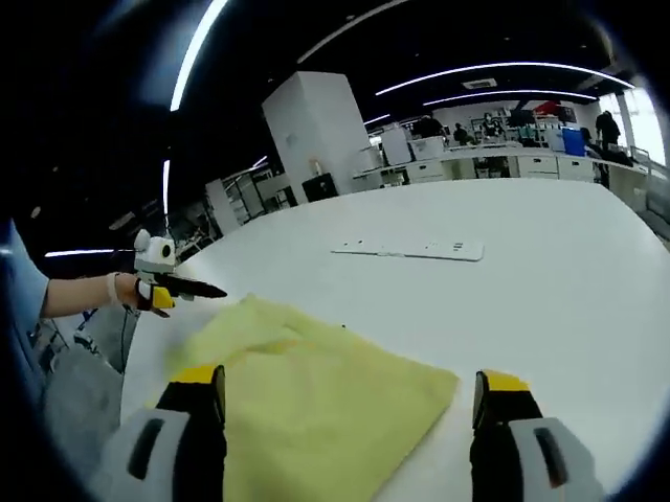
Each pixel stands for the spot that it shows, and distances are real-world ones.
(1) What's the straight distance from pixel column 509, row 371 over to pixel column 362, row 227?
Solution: Around 18 in.
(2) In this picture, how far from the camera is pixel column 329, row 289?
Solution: Around 13 in.
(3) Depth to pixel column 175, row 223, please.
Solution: Around 178 in.
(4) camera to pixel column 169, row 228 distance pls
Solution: Around 174 in.
